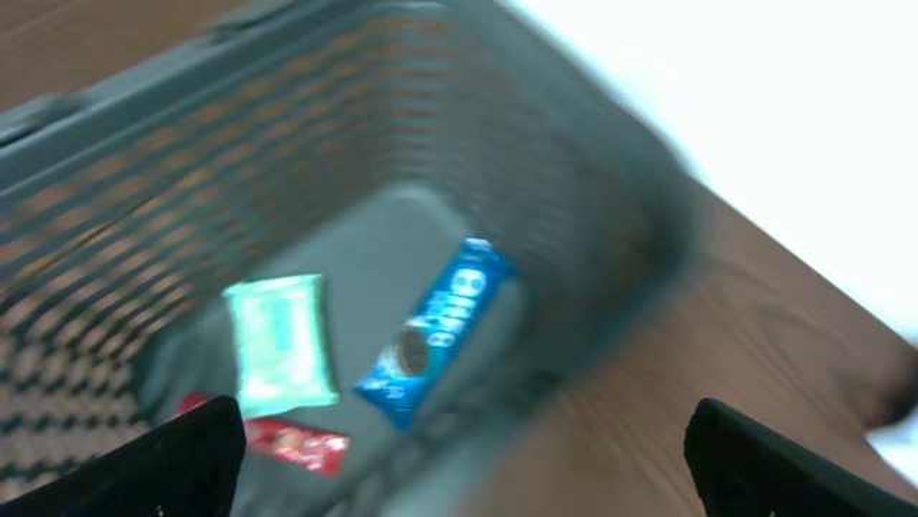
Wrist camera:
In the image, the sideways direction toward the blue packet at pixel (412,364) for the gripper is left.
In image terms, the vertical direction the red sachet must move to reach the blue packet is up.
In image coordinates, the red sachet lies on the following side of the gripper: left.
